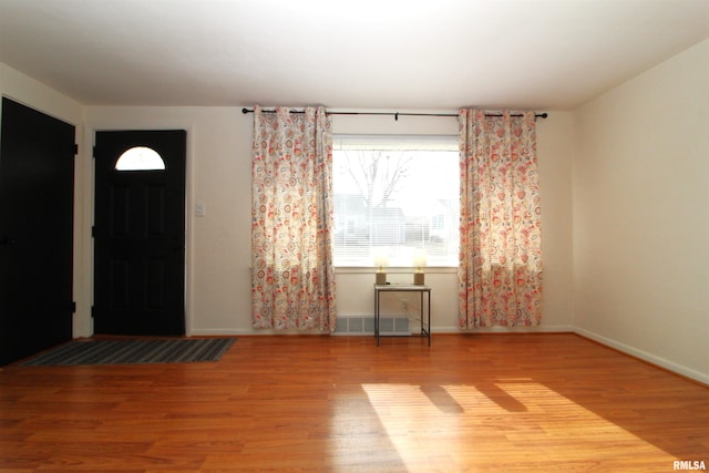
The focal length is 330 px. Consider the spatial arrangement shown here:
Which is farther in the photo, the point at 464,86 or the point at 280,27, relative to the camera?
the point at 464,86

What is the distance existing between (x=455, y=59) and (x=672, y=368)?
3029mm

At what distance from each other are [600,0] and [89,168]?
15.5 ft

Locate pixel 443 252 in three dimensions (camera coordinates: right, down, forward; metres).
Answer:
(1.03, 0.18, 3.83)

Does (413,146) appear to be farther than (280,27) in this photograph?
Yes

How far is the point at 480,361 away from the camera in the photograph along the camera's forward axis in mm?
2924

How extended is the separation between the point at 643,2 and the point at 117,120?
4.66 meters

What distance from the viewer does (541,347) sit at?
3.30m

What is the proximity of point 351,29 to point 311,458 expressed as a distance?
260cm

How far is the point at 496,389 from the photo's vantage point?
2377 millimetres

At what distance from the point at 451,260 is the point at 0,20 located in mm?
4193

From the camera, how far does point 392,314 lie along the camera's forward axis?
3.73m

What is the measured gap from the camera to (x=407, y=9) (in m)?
2.07

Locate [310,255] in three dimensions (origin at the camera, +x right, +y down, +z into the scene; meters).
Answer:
(-0.48, 0.20, 3.60)

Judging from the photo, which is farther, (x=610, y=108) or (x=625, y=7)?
(x=610, y=108)

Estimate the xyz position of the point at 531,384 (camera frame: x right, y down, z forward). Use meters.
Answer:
(1.31, 1.10, 2.45)

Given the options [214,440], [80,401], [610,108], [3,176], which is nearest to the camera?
[214,440]

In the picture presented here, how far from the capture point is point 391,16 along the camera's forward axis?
7.00 feet

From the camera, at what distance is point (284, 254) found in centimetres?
362

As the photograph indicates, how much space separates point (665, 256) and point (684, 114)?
3.69 feet

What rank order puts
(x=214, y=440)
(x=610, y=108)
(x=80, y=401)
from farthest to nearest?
(x=610, y=108) > (x=80, y=401) > (x=214, y=440)

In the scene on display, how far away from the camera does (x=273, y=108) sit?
3.65m

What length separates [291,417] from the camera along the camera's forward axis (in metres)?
2.00
